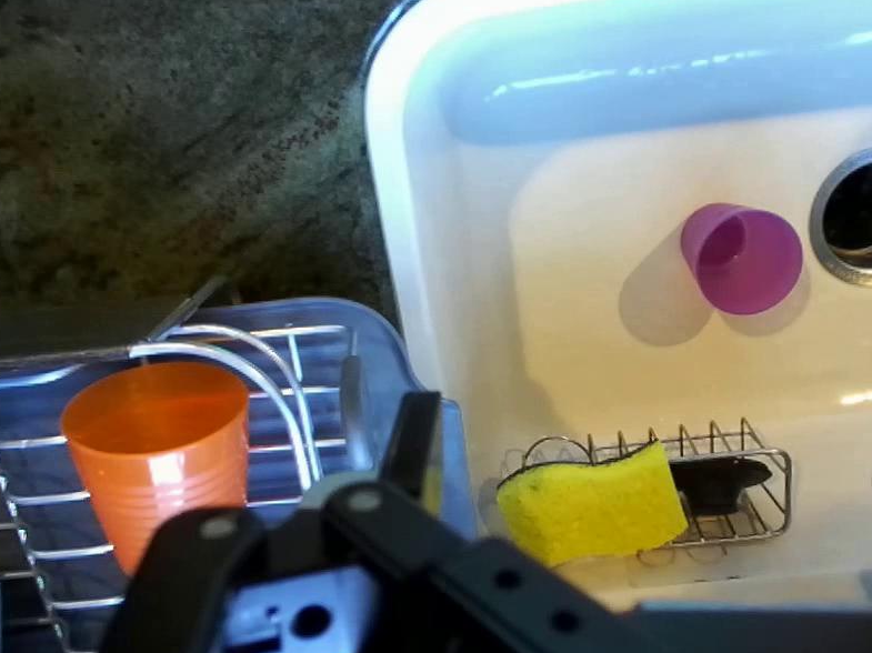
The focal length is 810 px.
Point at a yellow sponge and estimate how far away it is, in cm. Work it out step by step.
Position in the image: (580, 509)
Opposite edges: (507, 524), (677, 492)
Size in pixels = √((677 − 507)² + (524 − 492)²) = 173 px
Real size ≈ 11.8 cm
Depth = focal length × real size ÷ size in pixels = 810 × 11.8 ÷ 173 = 55.2 cm
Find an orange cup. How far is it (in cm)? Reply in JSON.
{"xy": [156, 422], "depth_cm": 35.0}
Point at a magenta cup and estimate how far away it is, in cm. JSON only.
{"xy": [738, 239], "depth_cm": 66.0}
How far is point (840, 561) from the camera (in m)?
0.606
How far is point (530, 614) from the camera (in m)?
0.086
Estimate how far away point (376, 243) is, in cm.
43.5
